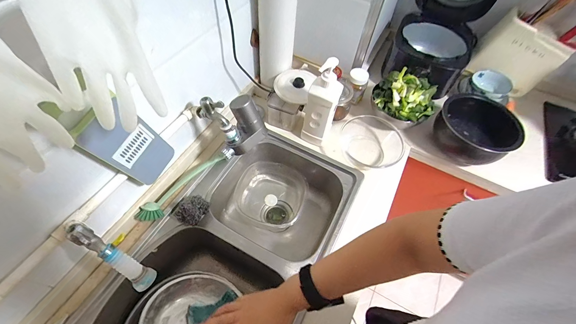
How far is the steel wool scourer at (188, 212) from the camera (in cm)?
67.9
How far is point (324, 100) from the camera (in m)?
0.723
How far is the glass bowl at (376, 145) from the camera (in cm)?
83.5
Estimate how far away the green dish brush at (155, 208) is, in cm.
72.4
